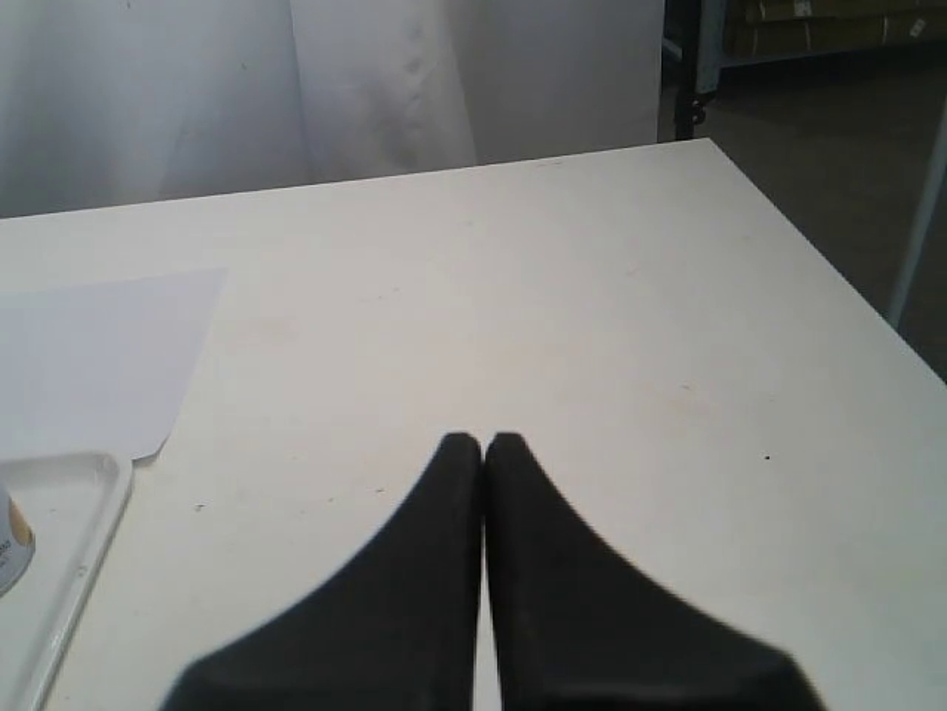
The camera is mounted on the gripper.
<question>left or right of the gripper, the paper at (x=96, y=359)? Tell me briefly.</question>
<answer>In this image, the paper at (x=96, y=359) sits on the gripper's left.</answer>
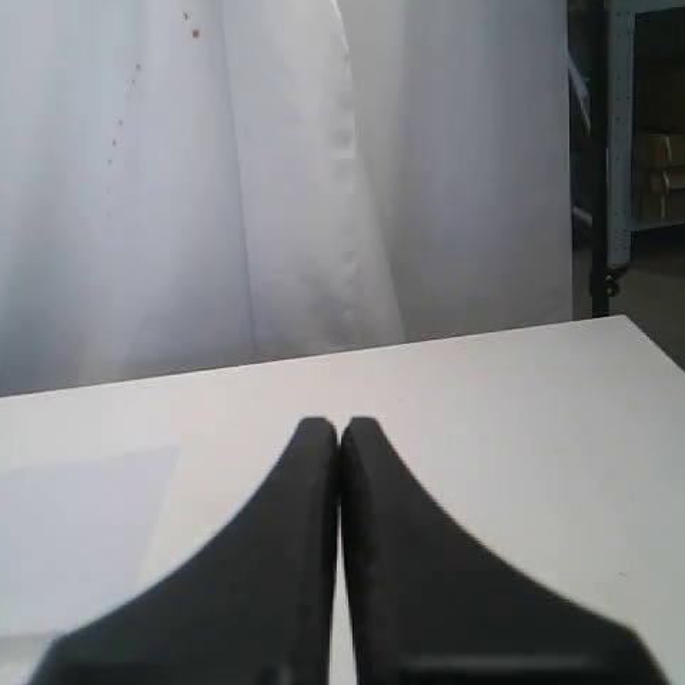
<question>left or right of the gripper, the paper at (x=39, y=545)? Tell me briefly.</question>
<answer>In this image, the paper at (x=39, y=545) sits on the gripper's left.</answer>
